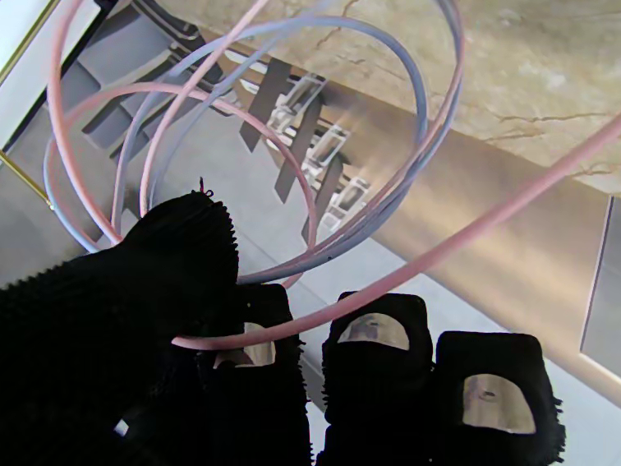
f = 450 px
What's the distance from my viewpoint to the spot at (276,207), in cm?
58.2 centimetres
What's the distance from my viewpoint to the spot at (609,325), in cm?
38.2 centimetres
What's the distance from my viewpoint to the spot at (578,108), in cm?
31.8 centimetres
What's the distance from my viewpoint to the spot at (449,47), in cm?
35.5 centimetres
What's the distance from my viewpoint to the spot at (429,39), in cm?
36.4 centimetres
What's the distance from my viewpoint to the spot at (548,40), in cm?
28.5 centimetres
